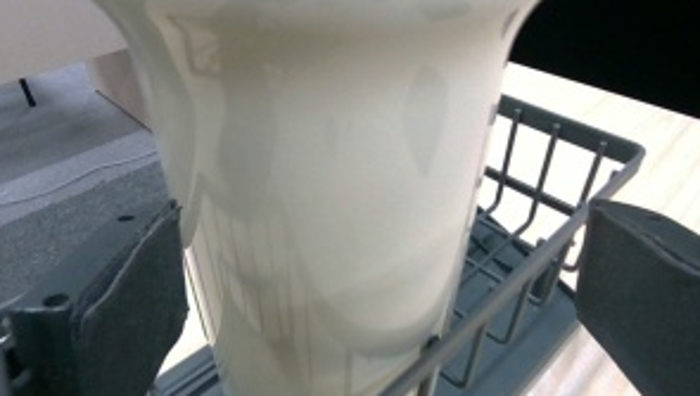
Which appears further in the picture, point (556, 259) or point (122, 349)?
point (556, 259)

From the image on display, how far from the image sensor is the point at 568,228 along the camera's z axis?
17.2 cm

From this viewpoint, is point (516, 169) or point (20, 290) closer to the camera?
point (516, 169)

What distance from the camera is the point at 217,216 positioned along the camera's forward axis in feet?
0.322

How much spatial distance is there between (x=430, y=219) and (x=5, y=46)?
4.717 feet

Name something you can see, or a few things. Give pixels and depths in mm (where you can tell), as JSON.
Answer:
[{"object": "basket wall", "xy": [551, 176]}, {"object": "tumbler", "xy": [335, 200], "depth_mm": 102}]

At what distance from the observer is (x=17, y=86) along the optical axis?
6.259 ft

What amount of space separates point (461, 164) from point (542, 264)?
0.067 metres

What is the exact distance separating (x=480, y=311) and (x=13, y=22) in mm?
1431

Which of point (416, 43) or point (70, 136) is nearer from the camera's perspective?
point (416, 43)

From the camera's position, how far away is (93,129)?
166.5 centimetres

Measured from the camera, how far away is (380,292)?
0.120 metres

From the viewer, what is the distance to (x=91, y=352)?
66 mm

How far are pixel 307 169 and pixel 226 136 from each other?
0.016 meters

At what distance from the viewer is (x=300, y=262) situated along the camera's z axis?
111 mm

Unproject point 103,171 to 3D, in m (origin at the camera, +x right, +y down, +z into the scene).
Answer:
(-0.725, -0.077, 1.491)

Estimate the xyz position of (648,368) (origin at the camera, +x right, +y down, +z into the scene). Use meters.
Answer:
(0.046, 0.027, 0.081)

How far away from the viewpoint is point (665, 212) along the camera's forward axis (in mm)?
341
